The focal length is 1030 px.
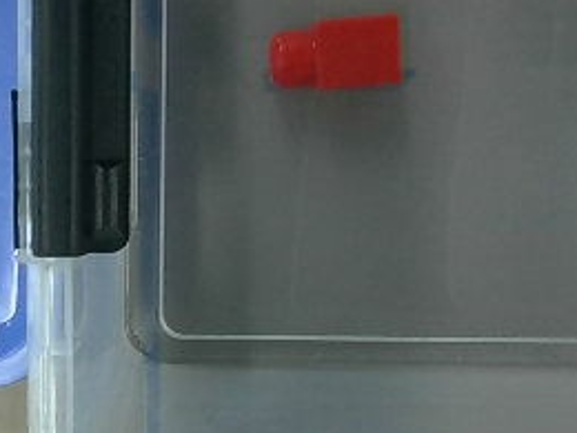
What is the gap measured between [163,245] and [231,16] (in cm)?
11.6

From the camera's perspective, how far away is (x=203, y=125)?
0.50 metres

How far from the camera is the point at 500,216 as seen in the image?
0.53 metres

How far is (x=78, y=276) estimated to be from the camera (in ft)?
1.11

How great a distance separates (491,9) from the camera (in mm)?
513

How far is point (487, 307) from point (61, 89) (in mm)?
281

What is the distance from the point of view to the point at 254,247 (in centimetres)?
51.1

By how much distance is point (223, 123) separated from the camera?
1.647 ft

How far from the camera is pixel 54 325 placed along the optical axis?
0.34 m

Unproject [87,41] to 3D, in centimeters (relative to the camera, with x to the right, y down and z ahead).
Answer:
(-6.5, -5.7, 32.6)

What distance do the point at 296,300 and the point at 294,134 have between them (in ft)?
0.27

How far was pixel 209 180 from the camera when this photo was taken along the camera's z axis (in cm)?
50.4

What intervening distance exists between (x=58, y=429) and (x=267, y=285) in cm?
19.2

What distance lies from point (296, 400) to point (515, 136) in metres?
0.17

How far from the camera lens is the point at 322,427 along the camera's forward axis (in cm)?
46.6

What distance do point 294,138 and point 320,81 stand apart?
0.04 metres

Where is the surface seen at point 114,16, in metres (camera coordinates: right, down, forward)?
(-0.057, -0.065, 0.330)

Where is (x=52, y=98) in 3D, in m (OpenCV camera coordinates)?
(-0.076, -0.038, 0.323)
